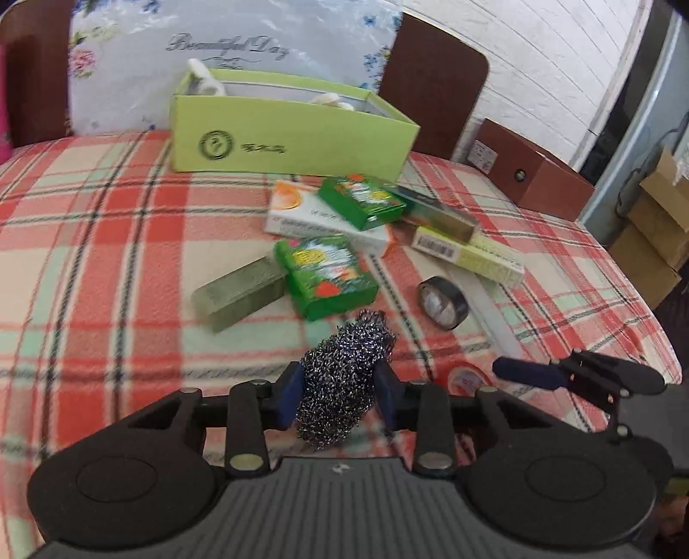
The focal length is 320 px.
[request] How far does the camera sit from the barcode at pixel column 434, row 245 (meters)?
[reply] 0.305
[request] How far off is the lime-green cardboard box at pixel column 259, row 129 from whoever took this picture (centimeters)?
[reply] 29.2
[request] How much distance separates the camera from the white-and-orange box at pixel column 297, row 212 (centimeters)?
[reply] 26.6
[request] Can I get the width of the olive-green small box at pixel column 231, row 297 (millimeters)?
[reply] 30
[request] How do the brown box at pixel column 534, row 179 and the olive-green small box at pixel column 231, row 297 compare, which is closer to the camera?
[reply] olive-green small box
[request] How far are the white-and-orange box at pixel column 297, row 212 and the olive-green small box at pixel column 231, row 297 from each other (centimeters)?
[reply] 11.0
